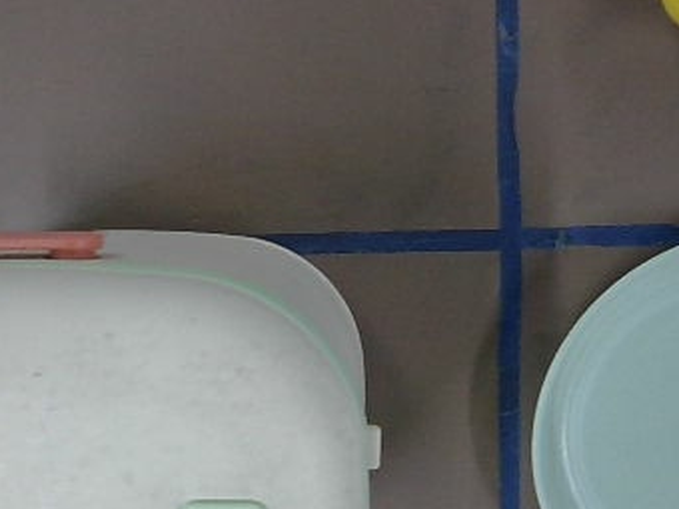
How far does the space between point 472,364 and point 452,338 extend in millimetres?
16

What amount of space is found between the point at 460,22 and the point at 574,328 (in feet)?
0.466

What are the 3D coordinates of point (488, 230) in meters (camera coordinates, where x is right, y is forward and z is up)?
(0.067, 0.420, 0.011)

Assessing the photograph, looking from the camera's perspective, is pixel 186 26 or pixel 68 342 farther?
pixel 186 26

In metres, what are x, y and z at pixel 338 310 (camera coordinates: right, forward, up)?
(0.000, 0.370, -0.022)

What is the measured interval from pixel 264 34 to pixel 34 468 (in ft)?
0.746

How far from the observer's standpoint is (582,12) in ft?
1.328

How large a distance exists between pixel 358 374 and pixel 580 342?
0.442ft

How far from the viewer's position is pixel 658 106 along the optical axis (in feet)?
1.340

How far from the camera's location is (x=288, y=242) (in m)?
0.425

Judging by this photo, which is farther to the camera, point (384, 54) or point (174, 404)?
point (384, 54)

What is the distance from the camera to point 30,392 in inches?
9.98

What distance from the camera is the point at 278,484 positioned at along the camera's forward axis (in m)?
0.257

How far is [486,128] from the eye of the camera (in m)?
0.413

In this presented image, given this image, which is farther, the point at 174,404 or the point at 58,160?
the point at 58,160

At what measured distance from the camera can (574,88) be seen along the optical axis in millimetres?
409

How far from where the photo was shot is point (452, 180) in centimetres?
41.7

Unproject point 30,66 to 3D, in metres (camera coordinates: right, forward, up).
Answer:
(-0.136, 0.420, 0.083)

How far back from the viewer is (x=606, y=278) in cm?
42.0

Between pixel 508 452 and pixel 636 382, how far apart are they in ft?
0.222

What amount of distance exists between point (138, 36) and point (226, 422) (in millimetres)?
223
